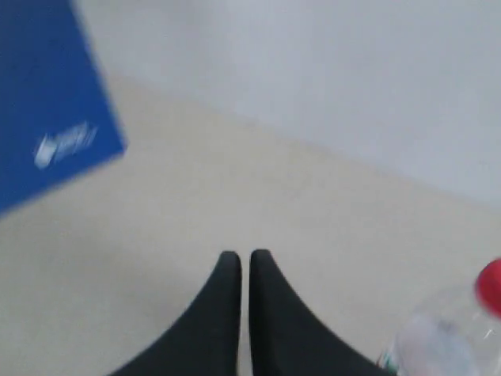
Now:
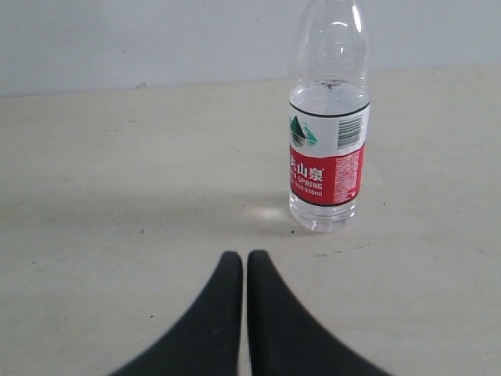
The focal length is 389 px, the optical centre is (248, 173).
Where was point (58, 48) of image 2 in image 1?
[198, 68]
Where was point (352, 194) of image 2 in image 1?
out of view
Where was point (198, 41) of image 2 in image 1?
[332, 111]
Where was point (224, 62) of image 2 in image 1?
[350, 137]
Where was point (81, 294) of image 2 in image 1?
out of view
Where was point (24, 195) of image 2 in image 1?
[130, 234]
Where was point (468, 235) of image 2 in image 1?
out of view
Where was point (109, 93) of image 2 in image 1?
[228, 121]
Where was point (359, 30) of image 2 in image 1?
out of view
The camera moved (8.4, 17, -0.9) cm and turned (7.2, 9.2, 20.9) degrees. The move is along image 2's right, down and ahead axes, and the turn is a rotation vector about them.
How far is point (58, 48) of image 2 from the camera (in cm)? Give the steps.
In image 1: (198, 68)
Lens distortion: small
Corrected for the turn = (198, 68) rotated by (-7.2, -9.2, -20.9) degrees = (109, 151)
Disparity in y = 151 - 48 = 103 px
Pixels from centre = 151 - 173 = -22 px
Depth = (focal length * move down - pixels from centre * move ahead) / disparity = (389 * 17 - (-22) * (-0.9)) / 103 = (6613 - 19.8) / 103 = 6593.2 / 103 = 64.0 cm
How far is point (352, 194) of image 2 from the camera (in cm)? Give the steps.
In image 1: out of view, so can't triangulate
Estimated depth ≈ 34.6 cm
